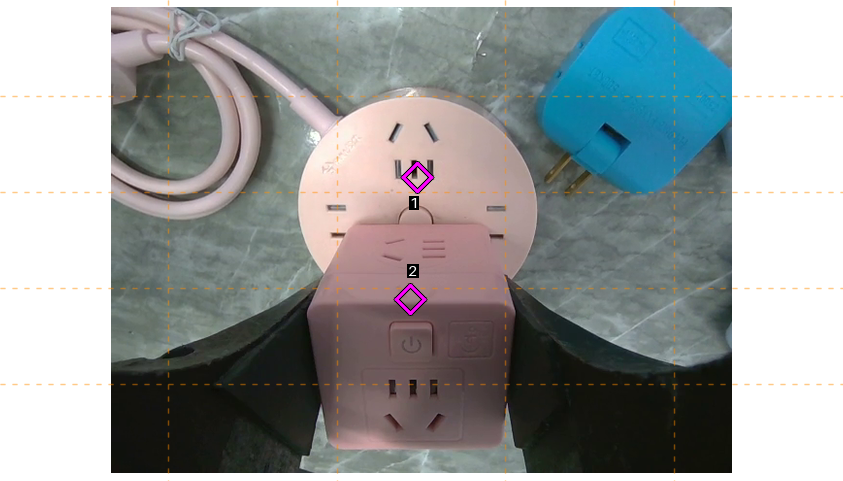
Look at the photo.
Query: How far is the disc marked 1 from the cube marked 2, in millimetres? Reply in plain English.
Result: Straight line: 61 millimeters.
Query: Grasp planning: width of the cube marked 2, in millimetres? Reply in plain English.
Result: I'd estimate 57 millimeters.
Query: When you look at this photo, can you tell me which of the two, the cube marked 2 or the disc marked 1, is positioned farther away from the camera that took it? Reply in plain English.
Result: The disc is further away.
